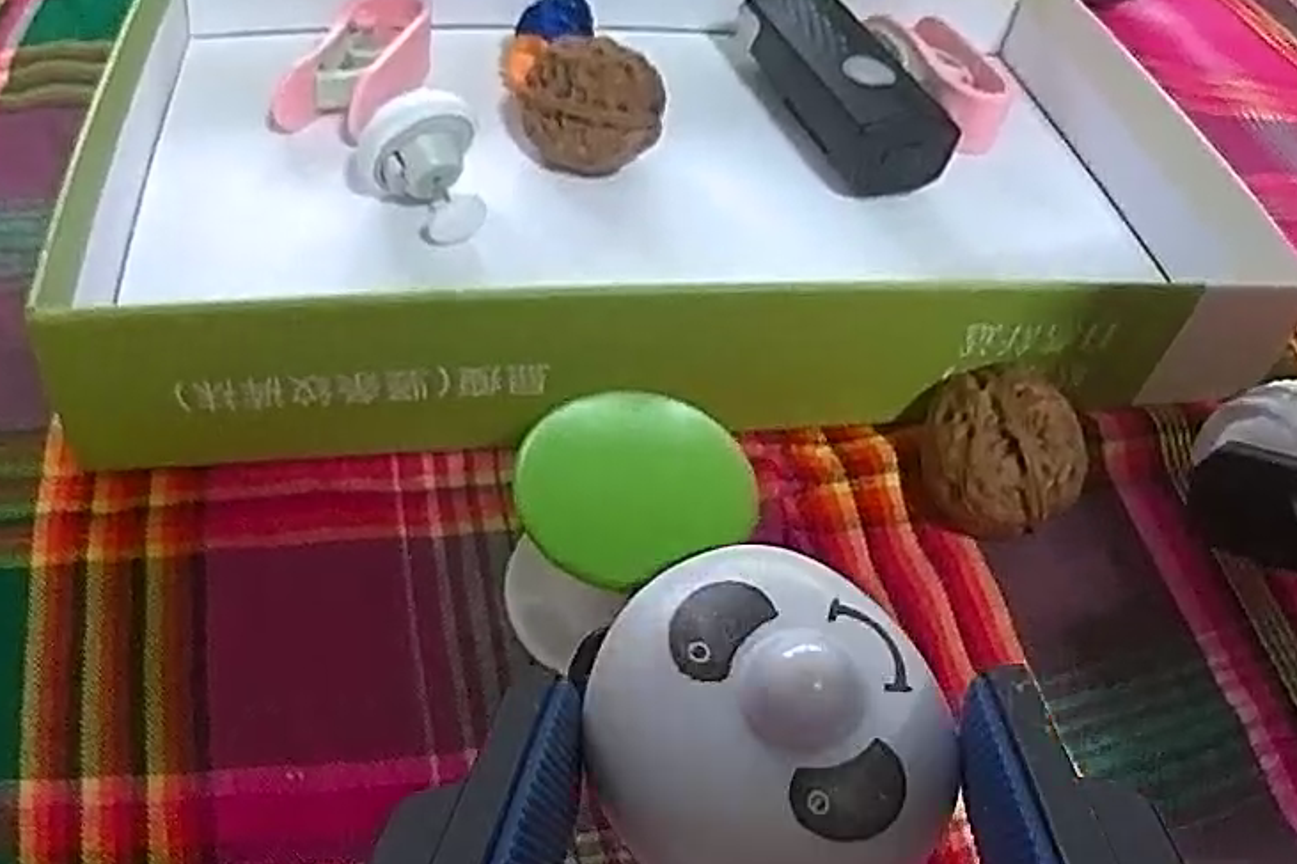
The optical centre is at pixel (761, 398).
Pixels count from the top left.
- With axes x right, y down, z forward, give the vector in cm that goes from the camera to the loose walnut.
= (4.0, 0.5, 18.1)
